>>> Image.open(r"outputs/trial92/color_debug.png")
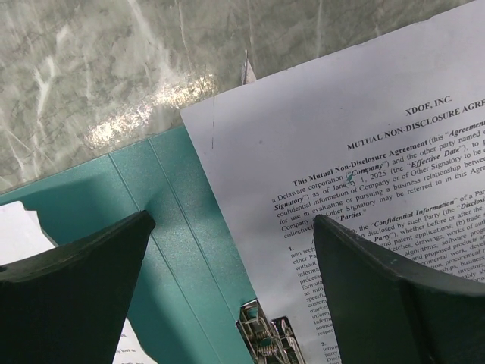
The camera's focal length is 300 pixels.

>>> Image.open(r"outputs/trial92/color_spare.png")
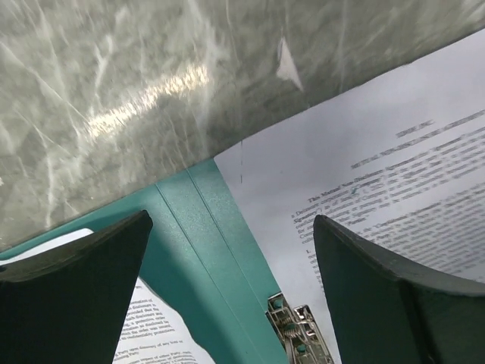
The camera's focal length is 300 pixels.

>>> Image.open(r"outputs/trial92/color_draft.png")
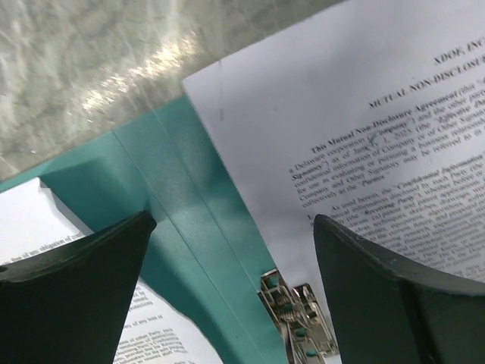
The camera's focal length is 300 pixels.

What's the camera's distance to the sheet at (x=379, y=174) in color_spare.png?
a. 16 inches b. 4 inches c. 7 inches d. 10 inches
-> c. 7 inches
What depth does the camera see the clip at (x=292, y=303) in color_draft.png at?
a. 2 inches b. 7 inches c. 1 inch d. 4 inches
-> b. 7 inches
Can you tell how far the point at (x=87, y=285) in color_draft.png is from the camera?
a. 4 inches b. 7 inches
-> a. 4 inches
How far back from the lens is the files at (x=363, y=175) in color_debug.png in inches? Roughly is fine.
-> 6 inches
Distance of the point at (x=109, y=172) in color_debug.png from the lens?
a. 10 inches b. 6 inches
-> b. 6 inches
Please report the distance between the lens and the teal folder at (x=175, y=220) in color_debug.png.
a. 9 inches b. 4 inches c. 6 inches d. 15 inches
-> c. 6 inches
